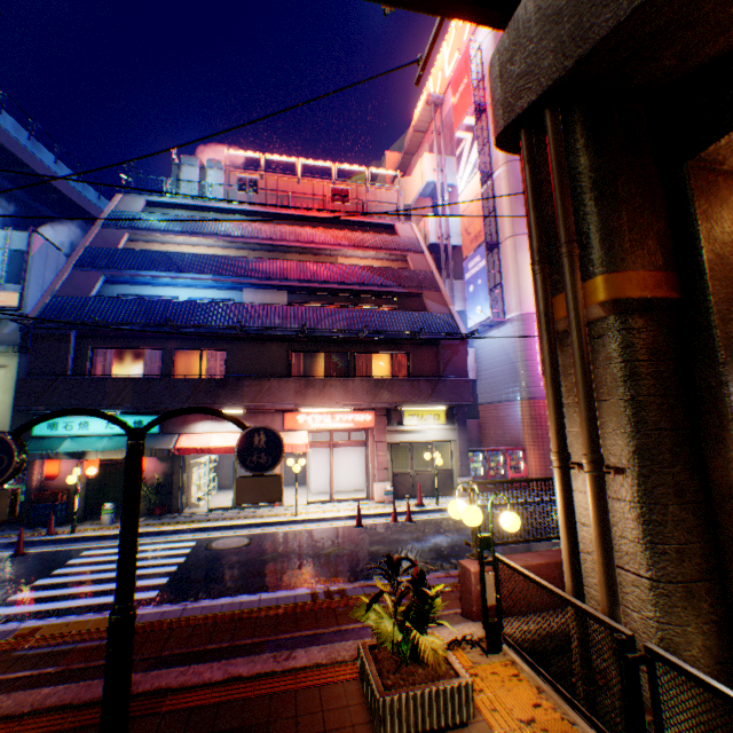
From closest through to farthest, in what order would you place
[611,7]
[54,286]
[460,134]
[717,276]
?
[611,7] < [717,276] < [54,286] < [460,134]

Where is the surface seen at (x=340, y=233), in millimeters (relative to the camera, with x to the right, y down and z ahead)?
(-1569, -8123, 22312)

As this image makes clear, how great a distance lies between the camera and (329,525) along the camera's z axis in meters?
13.5

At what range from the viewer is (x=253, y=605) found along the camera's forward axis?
7.05 metres

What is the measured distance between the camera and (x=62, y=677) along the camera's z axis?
488 centimetres

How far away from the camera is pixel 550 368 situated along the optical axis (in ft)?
16.4

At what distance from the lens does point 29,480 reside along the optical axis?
13.8 metres

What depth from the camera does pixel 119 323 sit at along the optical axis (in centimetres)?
1320

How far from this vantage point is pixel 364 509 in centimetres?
1493

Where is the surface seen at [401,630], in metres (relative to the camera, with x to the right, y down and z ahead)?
(0.43, 3.25, 4.51)

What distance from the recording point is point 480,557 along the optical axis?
532 cm

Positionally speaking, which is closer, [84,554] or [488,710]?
[488,710]

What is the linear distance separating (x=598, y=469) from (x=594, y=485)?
0.62 ft

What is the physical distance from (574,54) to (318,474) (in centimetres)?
1820

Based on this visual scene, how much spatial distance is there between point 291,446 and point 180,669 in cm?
1040

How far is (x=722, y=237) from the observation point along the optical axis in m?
4.30

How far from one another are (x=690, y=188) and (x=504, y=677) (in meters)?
6.37

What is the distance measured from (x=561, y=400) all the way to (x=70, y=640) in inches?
337

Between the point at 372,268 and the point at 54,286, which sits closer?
the point at 54,286

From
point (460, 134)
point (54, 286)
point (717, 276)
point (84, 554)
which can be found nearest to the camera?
point (717, 276)

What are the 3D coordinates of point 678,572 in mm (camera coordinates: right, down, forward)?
(3333, 2196, 3914)

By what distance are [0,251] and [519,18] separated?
70.9ft
